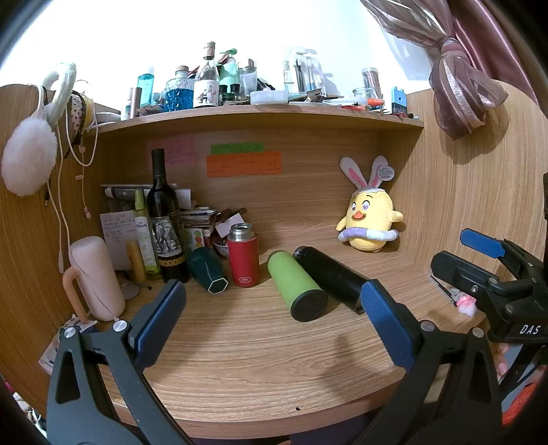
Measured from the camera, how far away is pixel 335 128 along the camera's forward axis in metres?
0.55

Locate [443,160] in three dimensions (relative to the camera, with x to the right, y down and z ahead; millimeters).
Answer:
(380, -136, 341)

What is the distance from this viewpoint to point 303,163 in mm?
590

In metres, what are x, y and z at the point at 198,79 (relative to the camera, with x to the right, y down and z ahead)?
(-0.149, -0.278, 0.323)

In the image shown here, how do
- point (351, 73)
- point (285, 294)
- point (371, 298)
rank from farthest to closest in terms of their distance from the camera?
1. point (351, 73)
2. point (285, 294)
3. point (371, 298)

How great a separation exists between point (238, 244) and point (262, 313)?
0.452ft

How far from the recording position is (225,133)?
20.84 inches

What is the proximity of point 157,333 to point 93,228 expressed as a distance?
1.451ft

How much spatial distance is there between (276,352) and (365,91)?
606 millimetres

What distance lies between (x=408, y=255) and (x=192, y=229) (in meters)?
0.58

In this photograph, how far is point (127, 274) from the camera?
42.8 centimetres

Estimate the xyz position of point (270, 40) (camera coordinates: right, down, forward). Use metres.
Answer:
(-0.011, -0.563, 0.473)

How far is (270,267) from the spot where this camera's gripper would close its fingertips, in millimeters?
313

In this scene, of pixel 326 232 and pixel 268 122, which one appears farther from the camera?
pixel 326 232

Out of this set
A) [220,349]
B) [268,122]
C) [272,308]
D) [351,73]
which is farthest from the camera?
[351,73]

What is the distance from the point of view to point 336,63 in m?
0.52

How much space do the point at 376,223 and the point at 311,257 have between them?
0.706 feet

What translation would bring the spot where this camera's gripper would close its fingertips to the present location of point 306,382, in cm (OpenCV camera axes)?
(4.1, 17.0, 7.6)

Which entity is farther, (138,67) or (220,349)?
(138,67)

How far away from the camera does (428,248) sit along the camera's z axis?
1.363ft

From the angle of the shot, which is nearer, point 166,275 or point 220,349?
point 220,349

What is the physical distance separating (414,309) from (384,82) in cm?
67.0

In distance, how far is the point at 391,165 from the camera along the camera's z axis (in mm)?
541

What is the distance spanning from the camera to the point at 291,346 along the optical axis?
10.67 inches

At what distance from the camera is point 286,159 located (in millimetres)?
579

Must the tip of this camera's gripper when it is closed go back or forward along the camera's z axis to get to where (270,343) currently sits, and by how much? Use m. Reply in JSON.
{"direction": "forward", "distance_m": 0.149}

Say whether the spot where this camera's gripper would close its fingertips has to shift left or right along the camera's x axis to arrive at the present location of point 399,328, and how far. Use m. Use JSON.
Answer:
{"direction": "right", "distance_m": 0.051}
